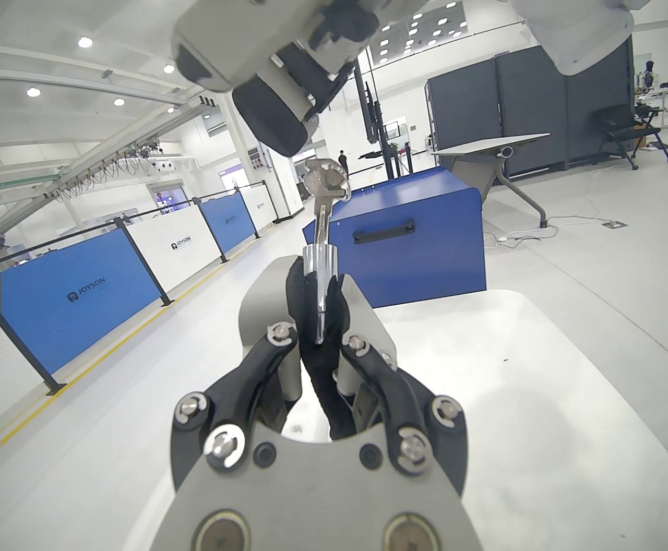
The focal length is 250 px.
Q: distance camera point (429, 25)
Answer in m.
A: 4.50 m
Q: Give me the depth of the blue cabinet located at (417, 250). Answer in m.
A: 0.58 m
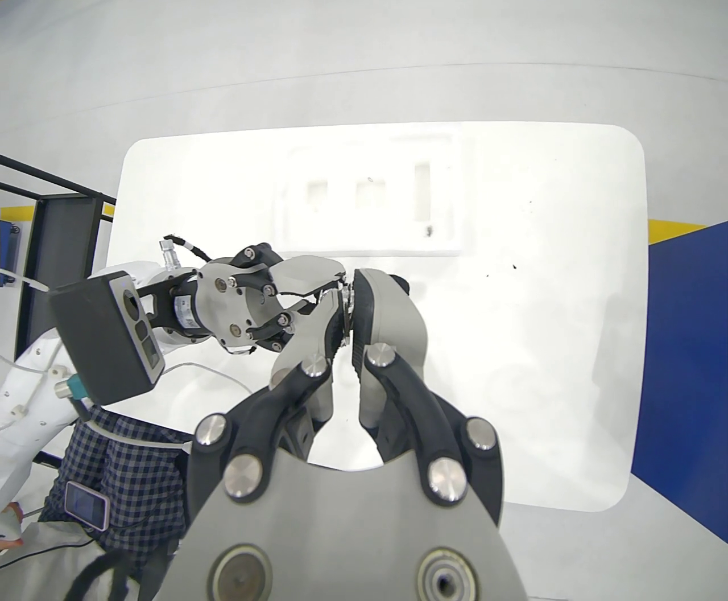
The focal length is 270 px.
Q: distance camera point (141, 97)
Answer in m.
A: 1.37 m
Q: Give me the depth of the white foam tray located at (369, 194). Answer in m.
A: 0.44 m
